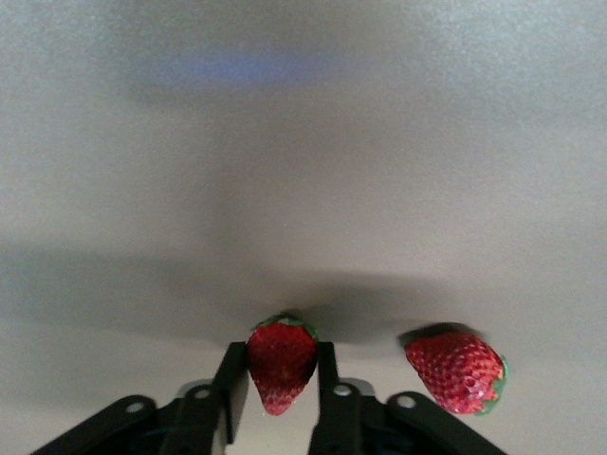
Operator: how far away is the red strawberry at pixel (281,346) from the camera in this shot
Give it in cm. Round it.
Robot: ~15 centimetres
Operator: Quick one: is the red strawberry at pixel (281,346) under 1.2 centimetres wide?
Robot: No
